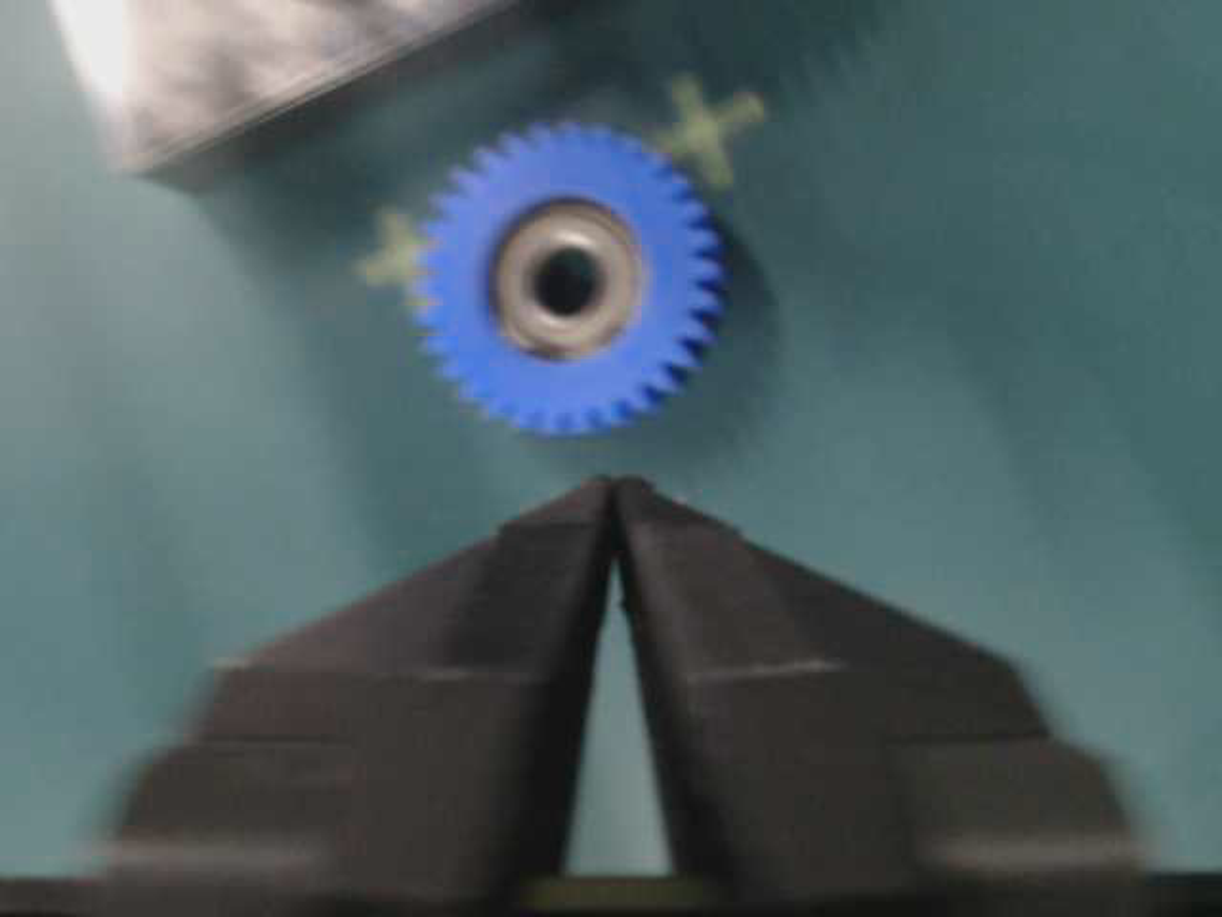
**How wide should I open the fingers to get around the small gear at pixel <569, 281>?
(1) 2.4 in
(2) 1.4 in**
(1) 2.4 in

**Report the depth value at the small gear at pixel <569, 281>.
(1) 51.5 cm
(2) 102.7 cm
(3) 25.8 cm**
(3) 25.8 cm

